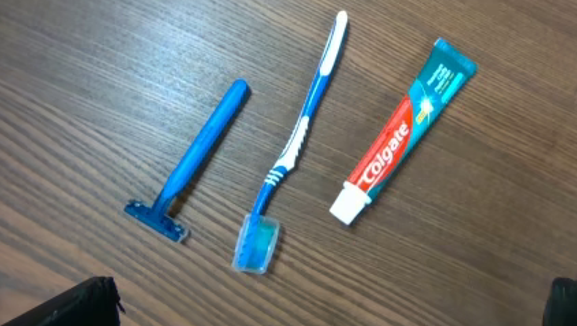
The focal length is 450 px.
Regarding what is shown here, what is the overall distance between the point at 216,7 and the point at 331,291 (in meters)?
0.21

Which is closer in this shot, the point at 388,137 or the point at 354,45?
the point at 388,137

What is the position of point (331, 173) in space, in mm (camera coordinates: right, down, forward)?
(30, 7, 303)

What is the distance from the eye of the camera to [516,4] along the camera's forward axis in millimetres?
307

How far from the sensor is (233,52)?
0.31 m

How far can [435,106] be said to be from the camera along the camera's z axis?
0.29 meters

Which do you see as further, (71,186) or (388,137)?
(71,186)

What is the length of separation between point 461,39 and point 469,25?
12 mm

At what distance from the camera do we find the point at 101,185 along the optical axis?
0.31 m

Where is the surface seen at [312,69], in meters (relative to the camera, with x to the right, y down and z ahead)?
(0.017, -0.066, 0.309)

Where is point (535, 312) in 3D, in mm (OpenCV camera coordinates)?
(169, 103, 291)

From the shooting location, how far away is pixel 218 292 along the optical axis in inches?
11.84

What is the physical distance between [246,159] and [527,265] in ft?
0.68

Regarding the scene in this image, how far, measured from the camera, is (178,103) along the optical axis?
311mm

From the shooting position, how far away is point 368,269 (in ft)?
0.98

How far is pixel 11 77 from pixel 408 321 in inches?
12.35

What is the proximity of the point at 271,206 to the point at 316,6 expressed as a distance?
14.5cm

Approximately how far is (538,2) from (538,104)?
7.8 centimetres

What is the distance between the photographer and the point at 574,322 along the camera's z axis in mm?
80

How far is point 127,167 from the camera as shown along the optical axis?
1.013 feet
